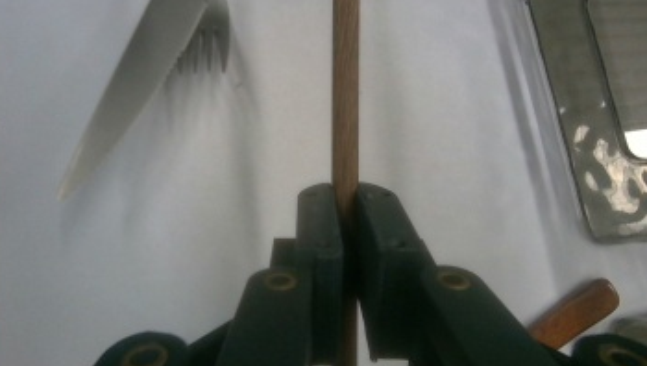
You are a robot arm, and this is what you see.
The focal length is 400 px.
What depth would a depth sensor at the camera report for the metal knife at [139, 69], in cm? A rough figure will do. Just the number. 15
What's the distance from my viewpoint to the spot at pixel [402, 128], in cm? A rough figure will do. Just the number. 19
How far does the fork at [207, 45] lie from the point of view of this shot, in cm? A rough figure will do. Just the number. 18
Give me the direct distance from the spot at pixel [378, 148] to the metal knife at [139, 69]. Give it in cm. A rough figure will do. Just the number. 11
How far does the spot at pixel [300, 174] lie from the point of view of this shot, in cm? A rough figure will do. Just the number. 18
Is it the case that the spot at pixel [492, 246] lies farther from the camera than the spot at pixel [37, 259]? yes
